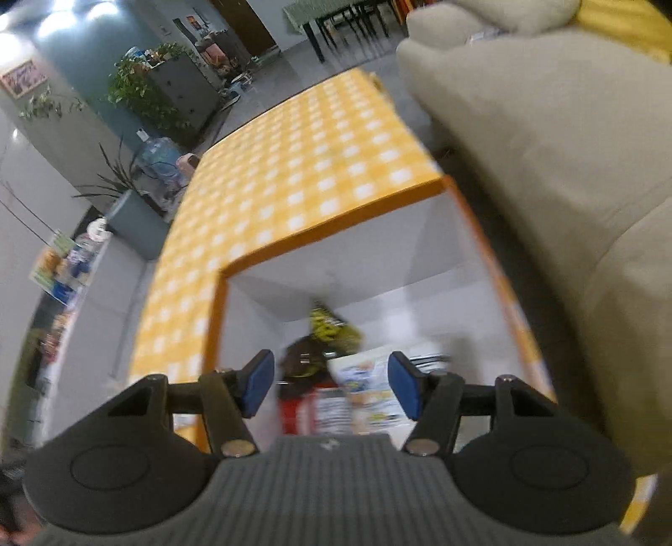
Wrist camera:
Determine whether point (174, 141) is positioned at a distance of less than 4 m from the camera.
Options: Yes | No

Yes

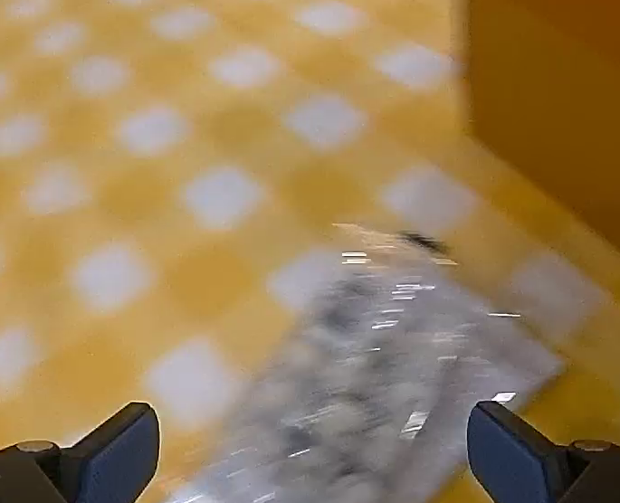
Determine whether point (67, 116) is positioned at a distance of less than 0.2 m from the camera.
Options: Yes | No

No

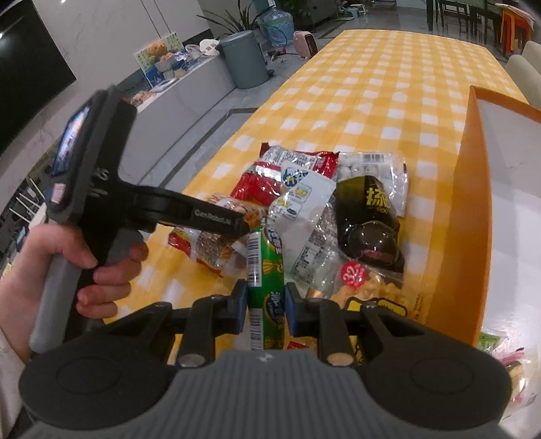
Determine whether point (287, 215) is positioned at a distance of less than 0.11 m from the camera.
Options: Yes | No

No

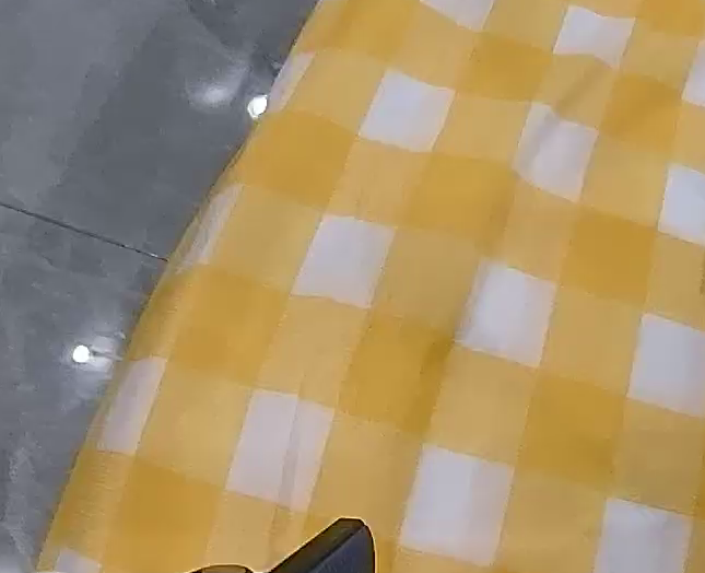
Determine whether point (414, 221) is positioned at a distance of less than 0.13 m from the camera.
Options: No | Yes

No

